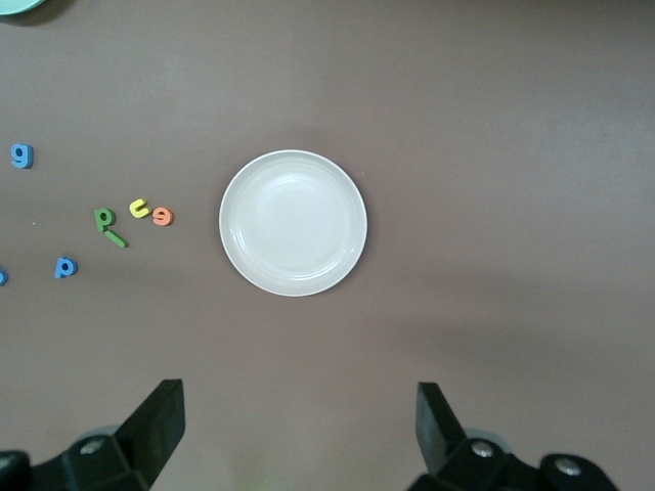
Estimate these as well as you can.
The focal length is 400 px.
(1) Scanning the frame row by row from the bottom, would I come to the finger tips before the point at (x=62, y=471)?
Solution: no
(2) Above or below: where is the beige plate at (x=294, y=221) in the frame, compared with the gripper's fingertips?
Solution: above
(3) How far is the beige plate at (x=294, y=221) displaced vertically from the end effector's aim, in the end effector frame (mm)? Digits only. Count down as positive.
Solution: -50
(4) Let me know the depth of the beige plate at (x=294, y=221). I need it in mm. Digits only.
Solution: 550
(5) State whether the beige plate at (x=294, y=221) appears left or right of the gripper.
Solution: left
